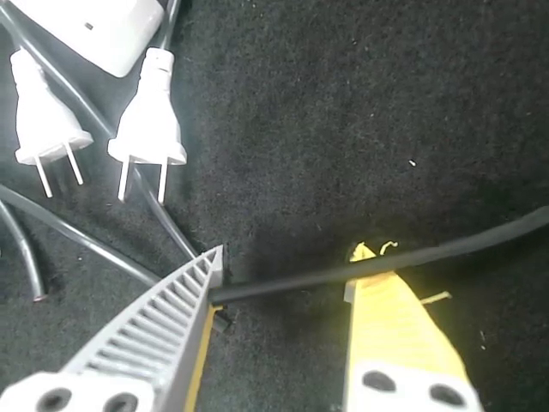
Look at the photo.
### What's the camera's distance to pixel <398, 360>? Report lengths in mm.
82

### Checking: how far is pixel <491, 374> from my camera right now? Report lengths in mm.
117

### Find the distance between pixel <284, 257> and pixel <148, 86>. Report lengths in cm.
7

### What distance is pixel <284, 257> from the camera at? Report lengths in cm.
13

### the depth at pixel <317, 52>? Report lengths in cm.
13

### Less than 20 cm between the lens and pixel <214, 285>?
Yes

